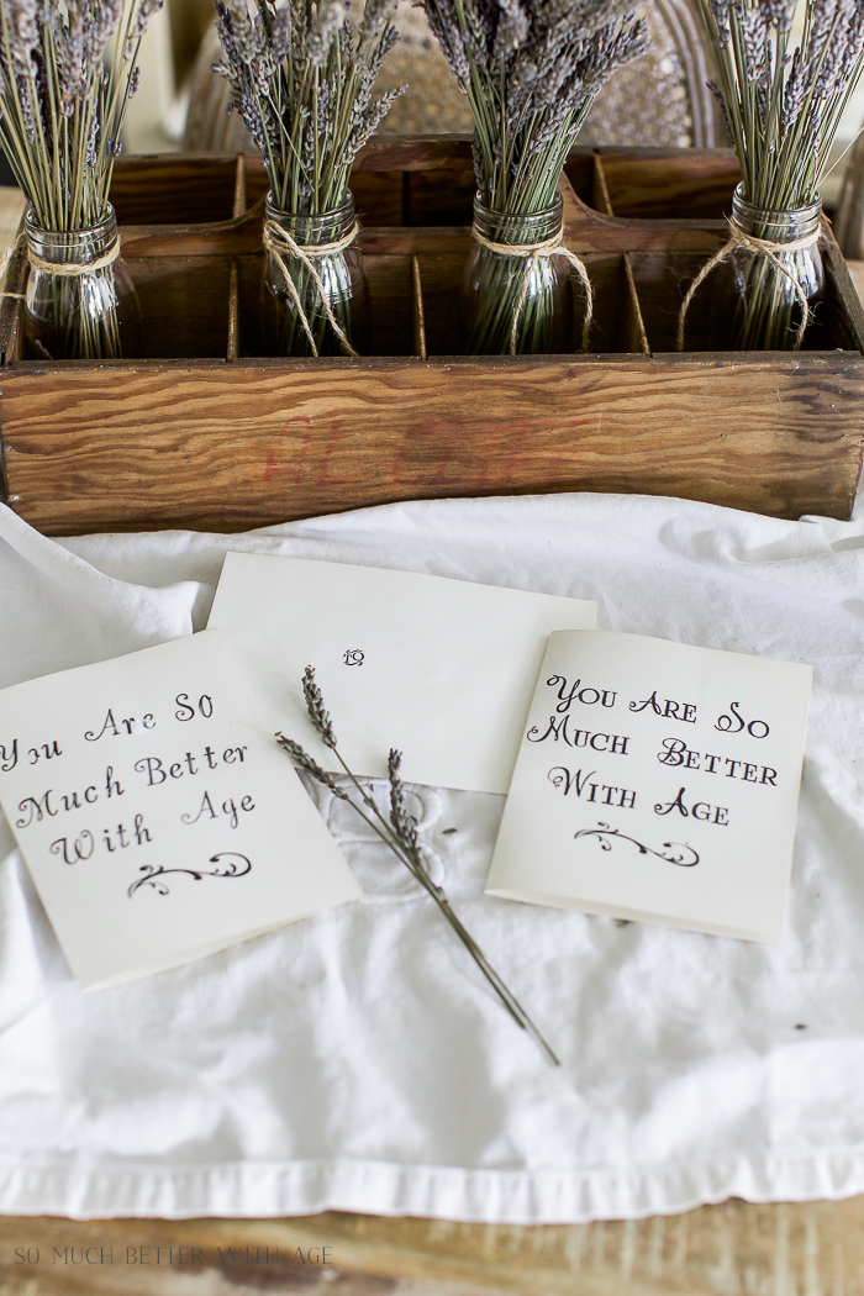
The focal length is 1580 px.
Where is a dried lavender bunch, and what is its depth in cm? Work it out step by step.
Location: (396, 837)
Edges: (304, 674), (556, 1063)
Apparent size = √((556 - 304)² + (1063 - 674)²) = 463 px
Actual size ≈ 19.7 cm
Depth = focal length × actual size / apparent size = 1580 × 19.7 / 463 = 67.2 cm
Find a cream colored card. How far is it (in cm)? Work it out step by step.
Location: (395, 659)
Edges: (211, 614), (530, 699)
Apparent size = √((530 - 211)² + (699 - 614)²) = 330 px
Actual size ≈ 15.4 cm
Depth = focal length × actual size / apparent size = 1580 × 15.4 / 330 = 73.7 cm
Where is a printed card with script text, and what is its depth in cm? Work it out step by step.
Location: (656, 784)
Edges: (500, 831), (804, 743)
Apparent size = √((804 - 500)² + (831 - 743)²) = 316 px
Actual size ≈ 13.7 cm
Depth = focal length × actual size / apparent size = 1580 × 13.7 / 316 = 68.5 cm
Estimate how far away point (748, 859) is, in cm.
66.4
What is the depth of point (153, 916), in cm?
64.5
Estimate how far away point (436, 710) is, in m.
0.714
